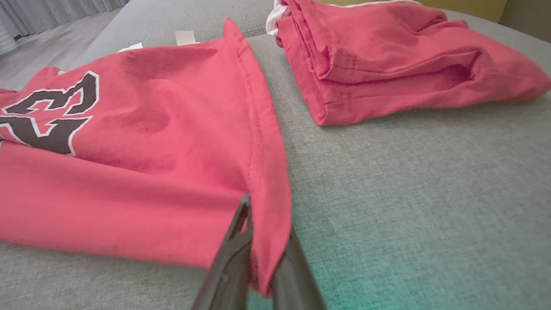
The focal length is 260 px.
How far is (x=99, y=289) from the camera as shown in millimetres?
108

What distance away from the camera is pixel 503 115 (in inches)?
6.46

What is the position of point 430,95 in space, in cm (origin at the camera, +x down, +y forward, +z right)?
(-3.5, 16.0, 9.1)

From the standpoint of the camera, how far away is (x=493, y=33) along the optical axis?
26.9 cm

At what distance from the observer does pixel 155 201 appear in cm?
12.7

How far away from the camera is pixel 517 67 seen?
0.160 metres

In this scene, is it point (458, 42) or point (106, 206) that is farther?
point (458, 42)

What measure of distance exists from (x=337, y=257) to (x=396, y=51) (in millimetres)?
137

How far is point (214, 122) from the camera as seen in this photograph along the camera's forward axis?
0.158 m

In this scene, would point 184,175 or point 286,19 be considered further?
point 286,19

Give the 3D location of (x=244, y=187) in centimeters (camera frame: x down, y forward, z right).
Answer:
(1.6, 12.3, -1.5)

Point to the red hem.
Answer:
[267,221]

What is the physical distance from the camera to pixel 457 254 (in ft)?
0.352

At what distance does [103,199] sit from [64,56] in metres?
2.397

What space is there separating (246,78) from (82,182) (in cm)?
13.0

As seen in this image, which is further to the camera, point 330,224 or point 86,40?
point 86,40

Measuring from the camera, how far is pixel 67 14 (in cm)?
284.0

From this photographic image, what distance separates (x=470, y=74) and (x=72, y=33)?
325.9 cm
